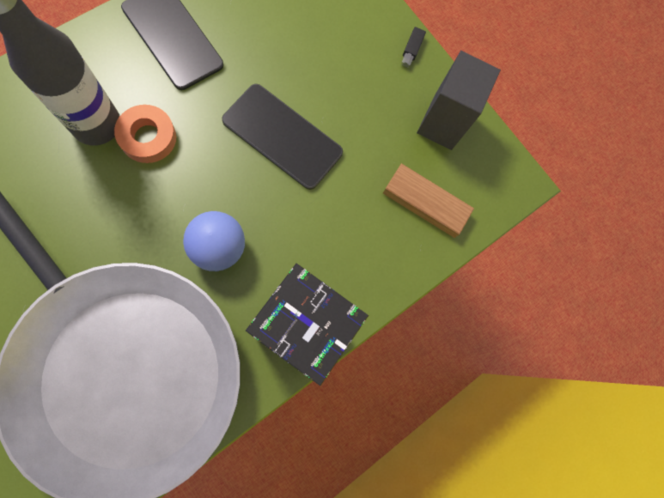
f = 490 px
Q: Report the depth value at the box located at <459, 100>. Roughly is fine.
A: roughly 55 centimetres
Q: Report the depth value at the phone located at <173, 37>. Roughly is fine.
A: roughly 63 centimetres
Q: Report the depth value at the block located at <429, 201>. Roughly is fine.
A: roughly 60 centimetres
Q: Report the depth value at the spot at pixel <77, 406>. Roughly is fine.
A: roughly 53 centimetres
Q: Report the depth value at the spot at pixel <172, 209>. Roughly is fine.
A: roughly 59 centimetres
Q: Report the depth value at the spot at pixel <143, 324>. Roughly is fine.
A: roughly 55 centimetres
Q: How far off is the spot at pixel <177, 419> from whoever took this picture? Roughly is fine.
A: roughly 54 centimetres
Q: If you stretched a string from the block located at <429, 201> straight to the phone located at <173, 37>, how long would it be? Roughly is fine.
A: roughly 38 centimetres
